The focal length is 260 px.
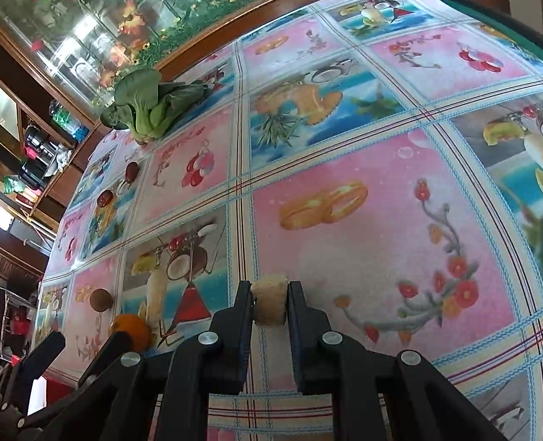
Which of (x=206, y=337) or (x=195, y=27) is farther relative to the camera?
(x=195, y=27)

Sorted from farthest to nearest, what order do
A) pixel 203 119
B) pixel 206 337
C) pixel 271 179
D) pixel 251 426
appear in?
pixel 203 119 → pixel 271 179 → pixel 251 426 → pixel 206 337

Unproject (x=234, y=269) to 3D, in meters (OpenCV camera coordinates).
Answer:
(-0.023, 0.030, 0.155)

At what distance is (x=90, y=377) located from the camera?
0.314ft

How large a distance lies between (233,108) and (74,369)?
0.35 metres

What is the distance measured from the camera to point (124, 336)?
137 mm

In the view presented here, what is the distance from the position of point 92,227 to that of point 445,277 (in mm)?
403

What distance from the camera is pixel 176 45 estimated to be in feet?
3.03

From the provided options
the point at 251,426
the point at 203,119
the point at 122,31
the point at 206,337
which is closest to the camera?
the point at 206,337

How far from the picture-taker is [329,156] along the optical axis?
16.4cm

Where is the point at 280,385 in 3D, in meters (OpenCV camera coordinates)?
(0.004, 0.080, 0.107)

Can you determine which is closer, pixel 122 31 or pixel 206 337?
pixel 206 337

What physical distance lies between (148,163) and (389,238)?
0.30 meters

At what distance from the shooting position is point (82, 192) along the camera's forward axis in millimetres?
419

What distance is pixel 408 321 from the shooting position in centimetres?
9.6

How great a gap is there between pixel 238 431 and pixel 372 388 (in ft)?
0.31

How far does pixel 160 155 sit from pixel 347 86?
0.758 feet

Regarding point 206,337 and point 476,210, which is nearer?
point 206,337

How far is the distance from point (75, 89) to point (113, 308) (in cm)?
144.3

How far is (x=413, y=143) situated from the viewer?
13.8 cm

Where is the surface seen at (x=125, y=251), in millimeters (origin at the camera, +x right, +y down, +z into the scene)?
(-145, 31, 227)

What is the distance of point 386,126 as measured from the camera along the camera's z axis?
0.15 metres

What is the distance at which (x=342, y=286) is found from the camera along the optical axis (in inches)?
4.69
